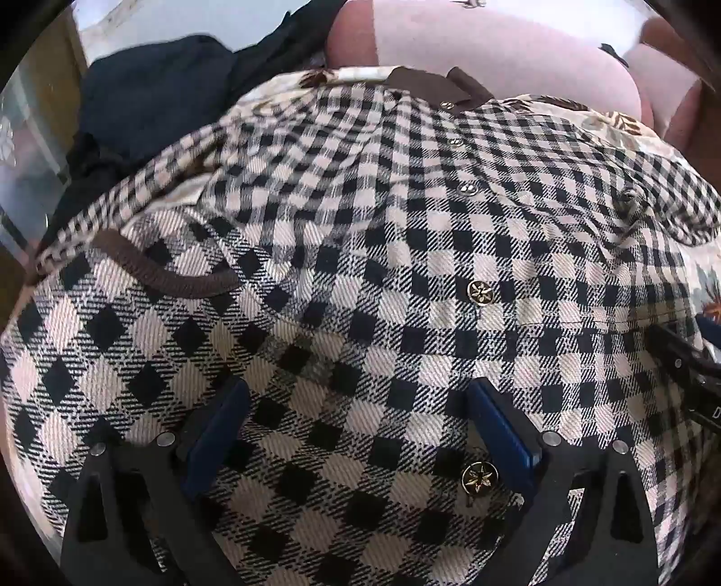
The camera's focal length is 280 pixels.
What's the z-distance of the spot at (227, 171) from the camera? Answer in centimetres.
20.9
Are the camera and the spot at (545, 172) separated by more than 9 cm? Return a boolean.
True
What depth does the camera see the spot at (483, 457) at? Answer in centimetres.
9.1
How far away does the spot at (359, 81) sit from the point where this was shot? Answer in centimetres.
32.8
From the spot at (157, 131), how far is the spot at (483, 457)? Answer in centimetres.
43.2
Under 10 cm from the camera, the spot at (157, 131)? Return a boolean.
False
